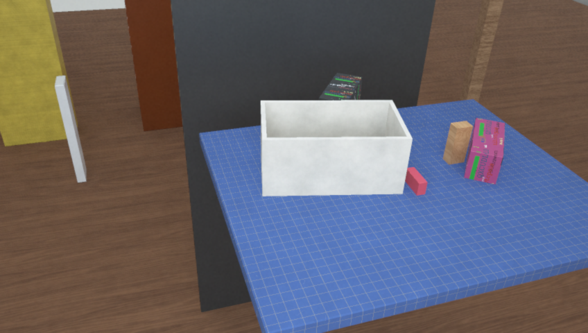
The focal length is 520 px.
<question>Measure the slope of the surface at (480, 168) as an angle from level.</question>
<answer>roughly 90°</answer>
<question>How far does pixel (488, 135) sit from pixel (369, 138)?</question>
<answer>roughly 31 centimeters</answer>
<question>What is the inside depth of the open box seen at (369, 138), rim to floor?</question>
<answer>roughly 12 centimeters</answer>
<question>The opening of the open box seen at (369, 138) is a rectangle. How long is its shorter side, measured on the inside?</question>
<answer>roughly 15 centimeters</answer>
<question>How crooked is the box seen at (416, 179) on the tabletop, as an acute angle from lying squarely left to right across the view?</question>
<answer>roughly 74°</answer>
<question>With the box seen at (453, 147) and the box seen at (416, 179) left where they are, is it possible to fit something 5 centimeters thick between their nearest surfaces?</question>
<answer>yep</answer>
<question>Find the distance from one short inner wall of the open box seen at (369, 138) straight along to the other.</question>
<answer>roughly 26 centimeters</answer>
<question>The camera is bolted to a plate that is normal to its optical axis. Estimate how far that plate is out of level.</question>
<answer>roughly 57°</answer>
